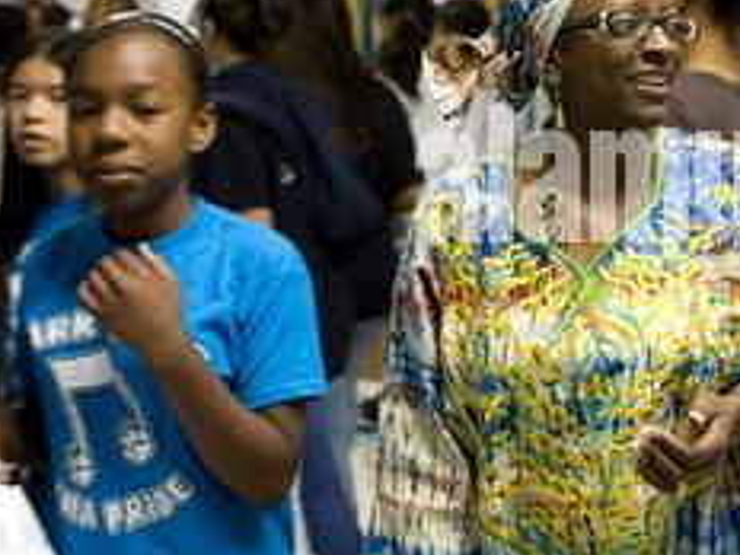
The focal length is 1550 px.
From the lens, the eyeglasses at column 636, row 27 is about 153 centimetres away.
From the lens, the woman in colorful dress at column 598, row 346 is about 161 centimetres away.
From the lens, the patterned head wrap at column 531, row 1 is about 157 centimetres away.
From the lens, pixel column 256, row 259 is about 181 centimetres away.
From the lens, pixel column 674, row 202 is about 164 centimetres away.
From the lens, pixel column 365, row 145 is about 295 centimetres away.
